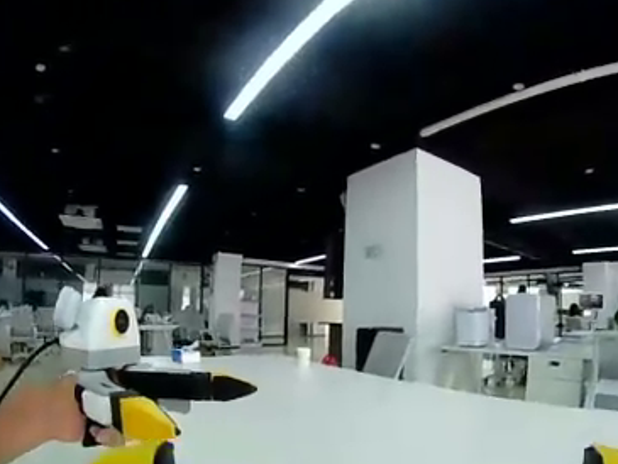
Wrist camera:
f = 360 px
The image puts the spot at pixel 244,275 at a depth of 673 centimeters.
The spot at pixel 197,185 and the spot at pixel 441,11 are 370 centimeters apart.
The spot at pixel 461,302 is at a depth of 314 centimeters.
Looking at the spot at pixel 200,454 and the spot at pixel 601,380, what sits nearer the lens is the spot at pixel 200,454.
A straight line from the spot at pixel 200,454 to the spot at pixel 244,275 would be 632 centimeters long.
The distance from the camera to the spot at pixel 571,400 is 157 centimeters.
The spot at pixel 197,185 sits 470 centimeters from the camera.
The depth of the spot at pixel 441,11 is 191 centimeters.
